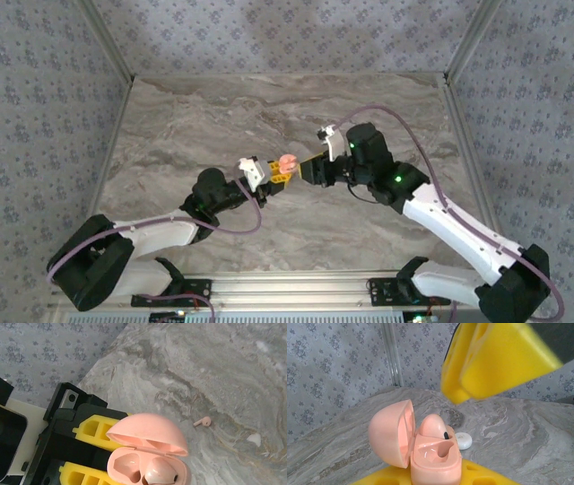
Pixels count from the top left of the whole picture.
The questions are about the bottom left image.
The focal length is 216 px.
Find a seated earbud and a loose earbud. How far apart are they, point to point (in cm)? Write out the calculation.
Seated earbud: pixel (159, 473), depth ≈ 10.7 cm
Loose earbud: pixel (203, 421), depth ≈ 36.8 cm
Difference in the image plane ≈ 7.6 cm
Depth difference = 36.8 - 10.7 = 26.1 cm
Straight-line distance = √(difference in the image plane² + depth difference²) = √(7.6² + 26.1²) = 27.2 cm
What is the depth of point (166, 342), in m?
0.531
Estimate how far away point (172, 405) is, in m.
0.429
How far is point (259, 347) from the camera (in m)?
0.388
